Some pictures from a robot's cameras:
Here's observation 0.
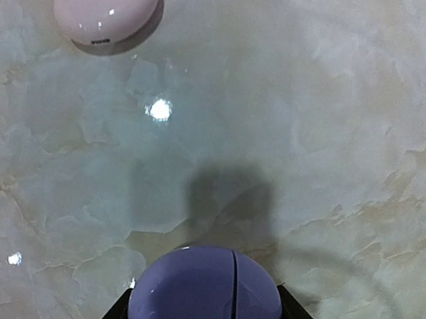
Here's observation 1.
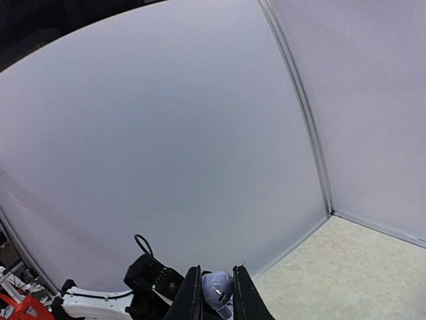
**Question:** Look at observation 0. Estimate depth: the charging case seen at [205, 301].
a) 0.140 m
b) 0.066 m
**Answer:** b)

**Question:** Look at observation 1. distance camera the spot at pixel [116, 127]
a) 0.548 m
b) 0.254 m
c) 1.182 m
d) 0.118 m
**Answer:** a)

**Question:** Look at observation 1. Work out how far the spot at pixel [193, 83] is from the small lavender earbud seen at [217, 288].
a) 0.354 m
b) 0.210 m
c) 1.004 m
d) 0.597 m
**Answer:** d)

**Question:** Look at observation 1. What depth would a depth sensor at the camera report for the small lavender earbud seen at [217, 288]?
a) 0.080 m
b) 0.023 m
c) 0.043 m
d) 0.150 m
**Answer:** a)

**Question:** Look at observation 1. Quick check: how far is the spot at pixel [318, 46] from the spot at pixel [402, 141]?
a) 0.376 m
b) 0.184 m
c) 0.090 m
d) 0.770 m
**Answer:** a)

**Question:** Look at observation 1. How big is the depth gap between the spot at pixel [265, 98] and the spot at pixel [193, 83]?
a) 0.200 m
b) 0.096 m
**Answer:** b)

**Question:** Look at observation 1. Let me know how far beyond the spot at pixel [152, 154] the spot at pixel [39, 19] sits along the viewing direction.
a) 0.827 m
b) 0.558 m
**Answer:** a)

